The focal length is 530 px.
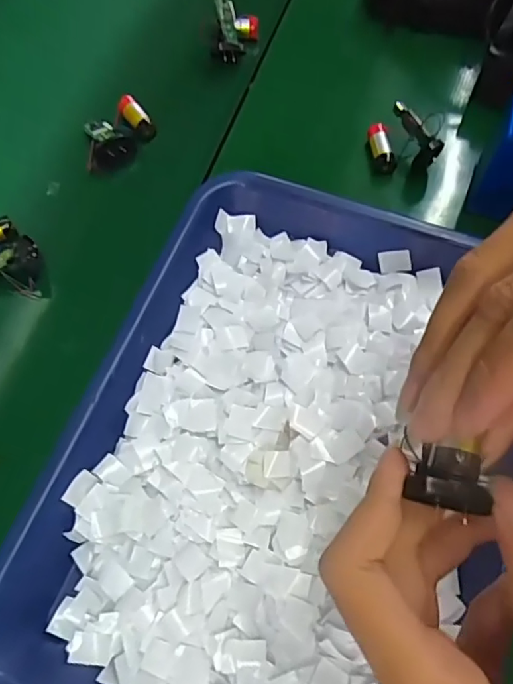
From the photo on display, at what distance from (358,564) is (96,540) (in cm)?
19.0

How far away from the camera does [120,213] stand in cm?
86.5

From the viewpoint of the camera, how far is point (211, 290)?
0.358m

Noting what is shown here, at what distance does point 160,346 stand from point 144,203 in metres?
0.583

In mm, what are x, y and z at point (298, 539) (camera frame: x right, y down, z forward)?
(23, 109, 292)

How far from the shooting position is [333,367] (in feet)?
1.074

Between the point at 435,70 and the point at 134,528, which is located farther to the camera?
the point at 435,70

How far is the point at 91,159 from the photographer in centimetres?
41.1

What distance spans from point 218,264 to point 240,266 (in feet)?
0.052

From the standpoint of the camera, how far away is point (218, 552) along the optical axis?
0.290 m

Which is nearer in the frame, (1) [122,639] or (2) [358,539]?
(2) [358,539]

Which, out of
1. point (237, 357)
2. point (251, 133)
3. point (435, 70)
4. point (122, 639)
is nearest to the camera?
point (122, 639)

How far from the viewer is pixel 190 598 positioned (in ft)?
0.909

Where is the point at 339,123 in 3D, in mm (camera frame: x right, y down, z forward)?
(91, -238, 577)

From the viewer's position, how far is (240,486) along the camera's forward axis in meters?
0.304

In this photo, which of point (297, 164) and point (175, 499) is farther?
point (297, 164)

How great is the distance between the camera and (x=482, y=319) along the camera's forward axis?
0.159m

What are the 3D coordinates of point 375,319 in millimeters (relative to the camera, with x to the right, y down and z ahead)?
(77, -15, 341)

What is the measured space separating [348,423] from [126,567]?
14.8 cm

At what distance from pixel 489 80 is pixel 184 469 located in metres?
0.370

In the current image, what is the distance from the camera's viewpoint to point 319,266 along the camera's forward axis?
0.365 m

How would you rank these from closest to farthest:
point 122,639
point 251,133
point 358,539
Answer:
point 358,539 → point 122,639 → point 251,133

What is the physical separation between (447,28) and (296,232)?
0.241 meters
